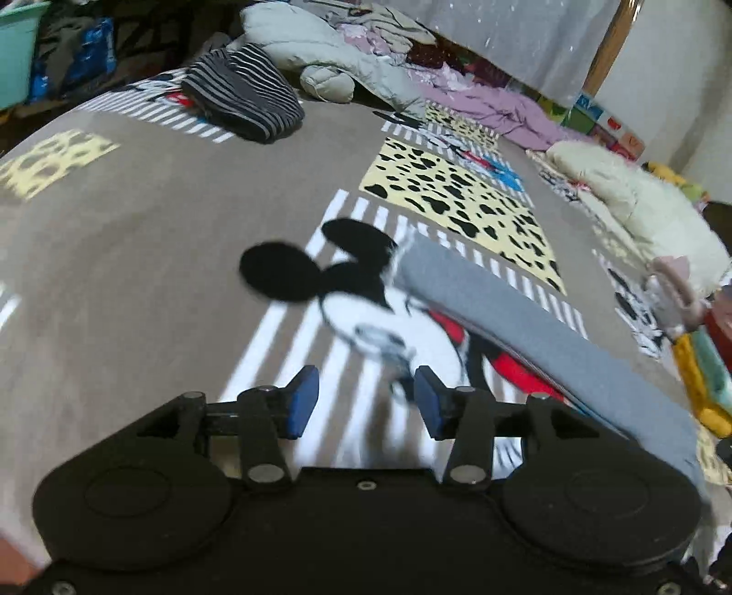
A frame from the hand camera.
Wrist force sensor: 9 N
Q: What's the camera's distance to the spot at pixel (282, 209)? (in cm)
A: about 29.7 centimetres
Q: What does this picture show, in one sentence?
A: A black gripper is over a bed with a brown cartoon-print cover, with a folded grey cloth in front of it and clothes and bedding piled around the edges.
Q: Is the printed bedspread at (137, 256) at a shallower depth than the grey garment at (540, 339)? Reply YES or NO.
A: YES
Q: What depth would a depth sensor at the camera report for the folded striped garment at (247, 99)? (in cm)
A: about 37.9 centimetres
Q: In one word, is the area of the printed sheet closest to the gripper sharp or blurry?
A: Blurry
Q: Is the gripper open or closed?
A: It is open
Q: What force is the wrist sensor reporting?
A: 9 N
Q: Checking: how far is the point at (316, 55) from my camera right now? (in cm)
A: about 55.6 centimetres
